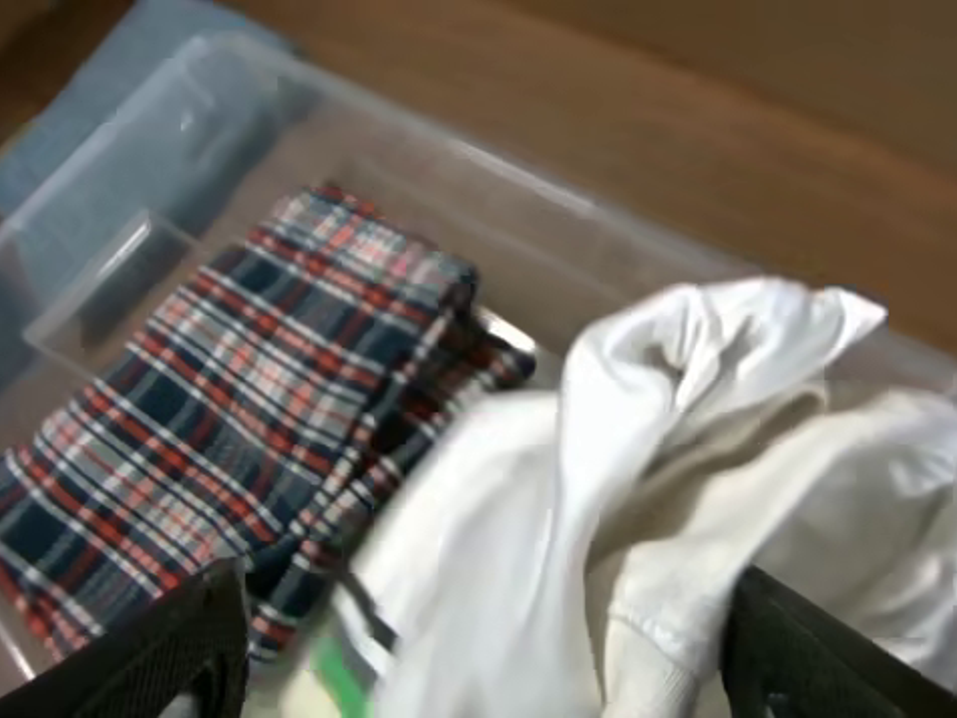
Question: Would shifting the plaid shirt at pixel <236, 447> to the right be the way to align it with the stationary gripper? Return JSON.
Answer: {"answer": true}

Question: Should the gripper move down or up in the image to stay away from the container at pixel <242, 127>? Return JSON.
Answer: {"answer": "down"}

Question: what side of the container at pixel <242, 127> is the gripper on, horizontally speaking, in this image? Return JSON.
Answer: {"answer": "right"}

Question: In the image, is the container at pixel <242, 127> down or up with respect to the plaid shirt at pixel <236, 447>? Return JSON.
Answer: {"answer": "up"}

